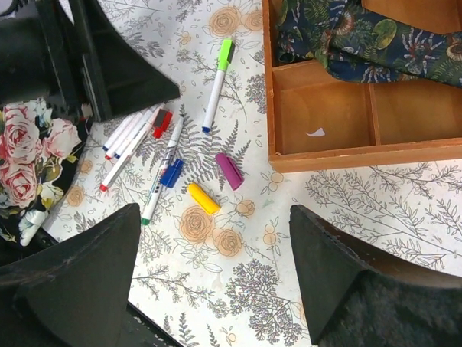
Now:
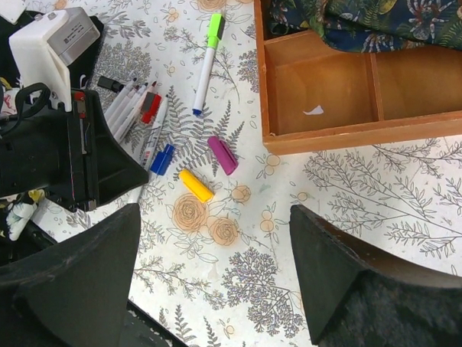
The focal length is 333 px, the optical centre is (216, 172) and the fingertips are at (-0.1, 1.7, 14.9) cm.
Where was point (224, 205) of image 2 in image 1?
[229, 218]
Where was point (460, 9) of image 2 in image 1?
[449, 49]
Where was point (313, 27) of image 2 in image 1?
[318, 58]
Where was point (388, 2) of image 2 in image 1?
[386, 39]
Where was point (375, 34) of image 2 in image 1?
[374, 66]
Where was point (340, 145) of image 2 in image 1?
[340, 165]
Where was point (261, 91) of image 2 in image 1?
[268, 113]
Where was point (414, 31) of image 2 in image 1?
[408, 65]
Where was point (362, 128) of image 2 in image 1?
[361, 151]
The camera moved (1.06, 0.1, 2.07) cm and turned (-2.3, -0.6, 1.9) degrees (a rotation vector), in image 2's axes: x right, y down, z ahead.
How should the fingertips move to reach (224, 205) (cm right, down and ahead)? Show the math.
Same point in image 1: (229, 218)
Lens distortion: small
Without the rotation = (229, 218) rotated by (2.3, 0.6, -1.9) degrees = (234, 204)
Parallax in x = 234 - 224 = 10 px
Pixels from centre = 234 - 216 = 18 px
Depth = (focal length * move right - pixels from centre * move ahead) / parallax = (333 * 1.06 - 18 * 2.07) / 10 = (352.98 - 37.26) / 10 = 315.72 / 10 = 31.6 cm
Right of the camera = (x - centre x) * depth / focal length = (224 - 216) * 31.6 / 333 = 0.8 cm
Down from the camera = (y - centre y) * depth / focal length = (205 - 172) * 31.6 / 333 = 3.1 cm
Offset = (right, down, depth) - fingertips = (0.8, 3.1, 31.6) - (-0.1, 1.7, 14.9) = (0.9, 1.4, 16.7) cm
Between the fingers? no
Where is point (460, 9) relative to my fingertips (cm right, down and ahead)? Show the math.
Same point in image 1: (449, 49)
Lens distortion: small
Without the rotation = (449, 49) rotated by (2.3, 0.6, -1.9) degrees = (454, 25)
Parallax in y = 25 - 9 = 16 px
Pixels from centre = 25 - 172 = -147 px
Depth = (focal length * move down - pixels from centre * move ahead) / parallax = (333 * 0.1 - (-147) * 2.07) / 16 = (33.3 - (-304.29)) / 16 = 337.59 / 16 = 21.1 cm
Right of the camera ≈ 15.7 cm
Down from the camera ≈ -10.5 cm
Offset = (right, down, depth) - fingertips = (15.7, -10.5, 21.1) - (-0.1, 1.7, 14.9) = (15.8, -12.2, 6.2) cm
Between the fingers? no
